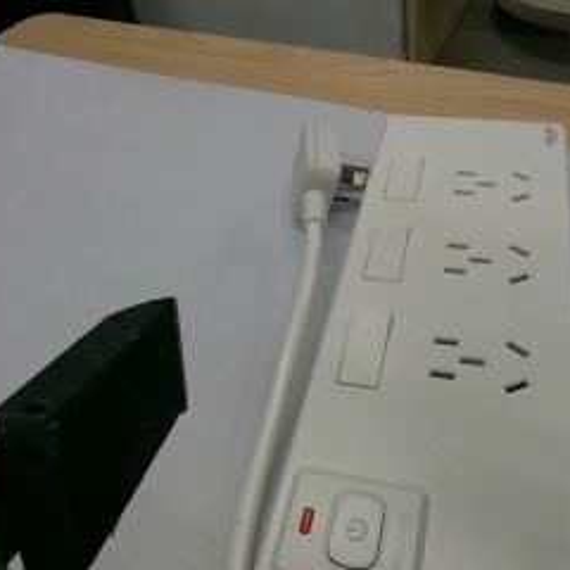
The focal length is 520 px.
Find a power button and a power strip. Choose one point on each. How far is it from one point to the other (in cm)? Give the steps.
Power button: pixel (357, 526), depth ≈ 13.8 cm
Power strip: pixel (431, 480), depth ≈ 14.4 cm
Offset in the image plane ≈ 2.3 cm
Depth offset = 14.4 - 13.8 = 0.6 cm
Straight-line distance = √(offset in the image plane² + depth offset²) = √(2.3² + 0.6²) = 2.4 cm
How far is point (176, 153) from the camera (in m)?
0.298
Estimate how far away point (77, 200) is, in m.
0.279
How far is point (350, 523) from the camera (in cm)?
13.9
